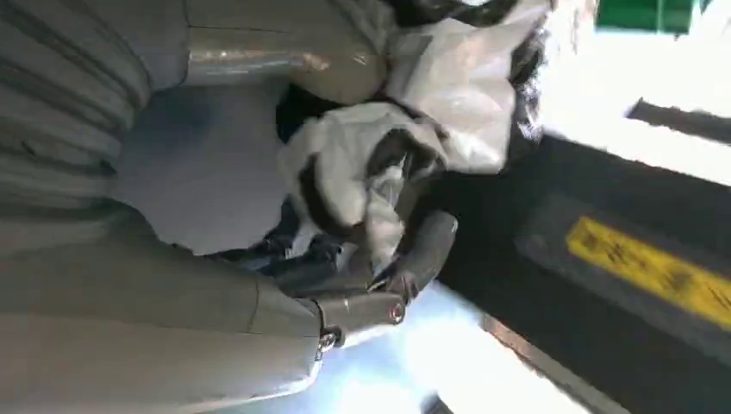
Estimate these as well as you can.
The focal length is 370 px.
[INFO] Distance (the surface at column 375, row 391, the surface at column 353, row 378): 0.065 m.
